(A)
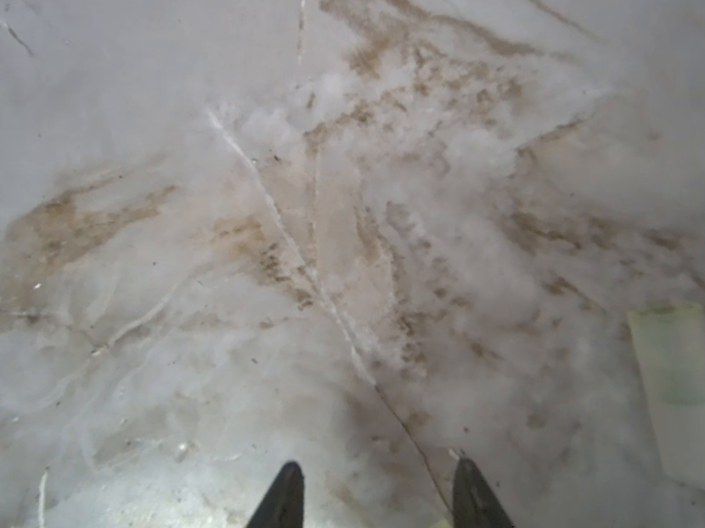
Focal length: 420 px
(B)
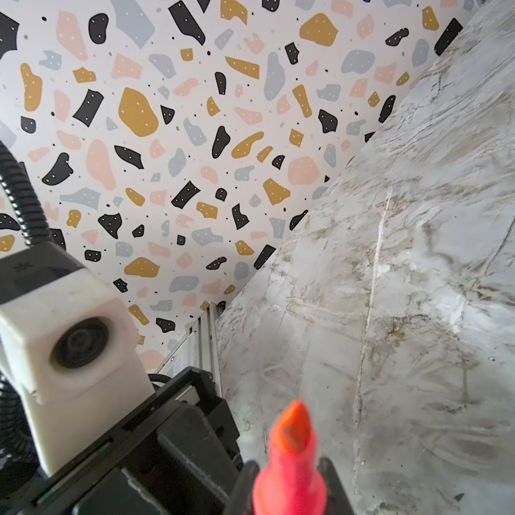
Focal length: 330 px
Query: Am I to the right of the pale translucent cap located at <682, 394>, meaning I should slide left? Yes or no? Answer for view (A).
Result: No.
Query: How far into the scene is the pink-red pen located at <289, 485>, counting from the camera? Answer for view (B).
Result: The camera is 6.0 cm from the pink-red pen located at <289, 485>.
